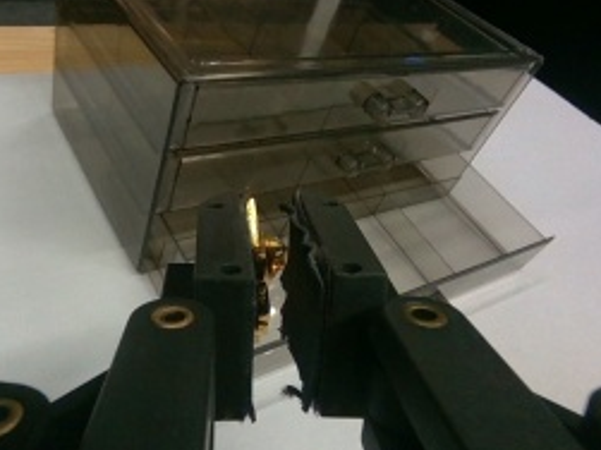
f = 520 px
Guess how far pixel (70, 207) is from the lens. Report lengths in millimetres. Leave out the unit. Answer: 248
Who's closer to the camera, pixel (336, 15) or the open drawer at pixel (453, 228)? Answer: pixel (336, 15)
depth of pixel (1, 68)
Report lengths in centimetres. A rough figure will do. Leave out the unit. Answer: 33
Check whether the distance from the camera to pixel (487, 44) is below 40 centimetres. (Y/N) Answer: Y
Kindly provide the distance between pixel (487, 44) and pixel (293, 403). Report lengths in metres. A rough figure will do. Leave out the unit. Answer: 0.22
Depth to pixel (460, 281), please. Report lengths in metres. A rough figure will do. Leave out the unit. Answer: 0.28
